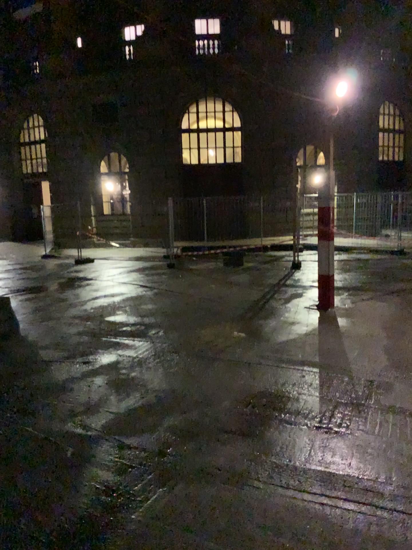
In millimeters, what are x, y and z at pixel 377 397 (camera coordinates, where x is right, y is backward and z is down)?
(1330, -3529, 990)

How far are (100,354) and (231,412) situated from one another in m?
1.88

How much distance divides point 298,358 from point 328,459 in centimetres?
184

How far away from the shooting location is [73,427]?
3.12 m

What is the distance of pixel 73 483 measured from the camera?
246 centimetres

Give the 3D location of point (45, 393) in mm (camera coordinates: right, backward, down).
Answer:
(-1309, -3744, 1015)

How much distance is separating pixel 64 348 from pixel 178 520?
3.13 m

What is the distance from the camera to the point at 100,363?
4.46 m

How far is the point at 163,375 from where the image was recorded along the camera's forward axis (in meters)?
4.11

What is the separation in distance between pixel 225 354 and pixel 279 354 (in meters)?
0.54

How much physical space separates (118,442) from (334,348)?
8.81ft

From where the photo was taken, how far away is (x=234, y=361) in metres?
4.47

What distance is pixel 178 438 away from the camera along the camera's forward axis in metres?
2.96

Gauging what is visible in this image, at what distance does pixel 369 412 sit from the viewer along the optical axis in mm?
3270

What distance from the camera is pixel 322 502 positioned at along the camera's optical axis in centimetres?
227

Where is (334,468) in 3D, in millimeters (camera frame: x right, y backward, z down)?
(727, -2566, 1117)

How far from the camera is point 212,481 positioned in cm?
248
